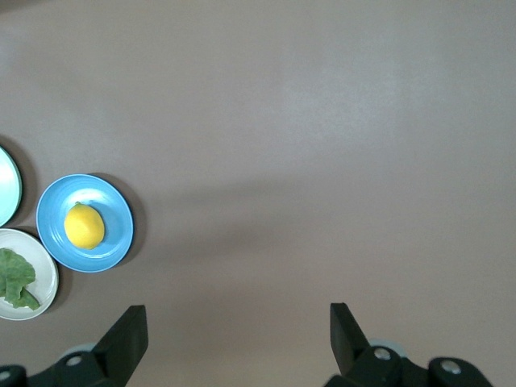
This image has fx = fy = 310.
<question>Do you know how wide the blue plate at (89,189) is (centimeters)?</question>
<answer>That'd be about 19.8 cm.</answer>
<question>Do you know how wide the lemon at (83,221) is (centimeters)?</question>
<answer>That'd be about 7.9 cm.</answer>
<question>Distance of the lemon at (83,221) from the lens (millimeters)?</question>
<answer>It's 564 mm away.</answer>
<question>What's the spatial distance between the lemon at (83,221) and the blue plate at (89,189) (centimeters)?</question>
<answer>Estimated: 7.3 cm.</answer>
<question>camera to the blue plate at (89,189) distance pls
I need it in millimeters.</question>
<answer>That's 606 mm.</answer>
